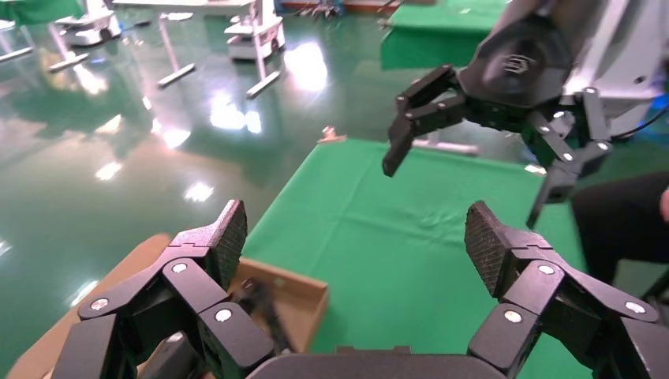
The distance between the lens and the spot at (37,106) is 294.7 centimeters.
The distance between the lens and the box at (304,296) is 53.5 centimeters.
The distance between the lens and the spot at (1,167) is 226.9 centimeters.
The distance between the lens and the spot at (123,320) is 9.2 centimeters.
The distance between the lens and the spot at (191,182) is 207.1 centimeters.
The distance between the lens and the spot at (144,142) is 243.4 centimeters.
